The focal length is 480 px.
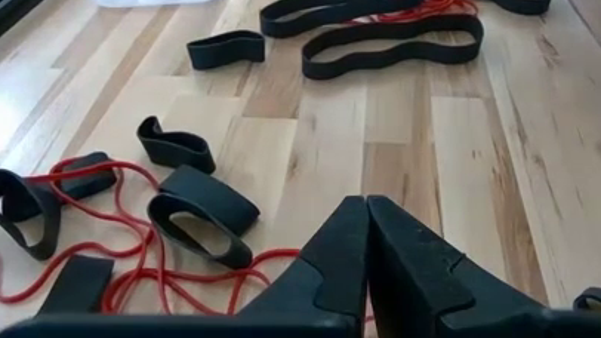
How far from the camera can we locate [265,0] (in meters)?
0.439

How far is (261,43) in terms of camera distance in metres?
0.358

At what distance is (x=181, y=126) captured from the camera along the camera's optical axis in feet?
1.042

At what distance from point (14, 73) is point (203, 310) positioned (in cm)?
27.0

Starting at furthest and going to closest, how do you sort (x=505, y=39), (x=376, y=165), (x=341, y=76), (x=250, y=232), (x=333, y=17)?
1. (x=333, y=17)
2. (x=505, y=39)
3. (x=341, y=76)
4. (x=376, y=165)
5. (x=250, y=232)

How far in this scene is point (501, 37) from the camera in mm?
371

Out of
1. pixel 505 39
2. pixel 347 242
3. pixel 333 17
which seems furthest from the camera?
pixel 333 17

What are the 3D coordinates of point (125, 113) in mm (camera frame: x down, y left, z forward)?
(-38, 119, 332)

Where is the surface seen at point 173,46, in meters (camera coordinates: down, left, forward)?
(-0.099, 0.102, 0.389)

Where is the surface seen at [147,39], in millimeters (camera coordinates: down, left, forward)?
(-109, 128, 401)

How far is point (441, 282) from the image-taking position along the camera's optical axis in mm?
66

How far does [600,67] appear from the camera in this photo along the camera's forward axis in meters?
0.335

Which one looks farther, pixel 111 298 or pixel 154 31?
pixel 154 31

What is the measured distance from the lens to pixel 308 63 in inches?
13.33

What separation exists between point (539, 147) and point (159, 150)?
22.7 centimetres

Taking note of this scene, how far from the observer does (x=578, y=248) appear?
232 millimetres

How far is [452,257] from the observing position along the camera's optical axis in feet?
0.242

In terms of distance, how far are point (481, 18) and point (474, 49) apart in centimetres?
7.0

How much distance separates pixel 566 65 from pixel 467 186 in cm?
15.2

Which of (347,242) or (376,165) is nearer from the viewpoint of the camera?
(347,242)

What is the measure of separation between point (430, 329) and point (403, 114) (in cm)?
26.1

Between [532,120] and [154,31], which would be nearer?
[532,120]

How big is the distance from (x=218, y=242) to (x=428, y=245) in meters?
0.183
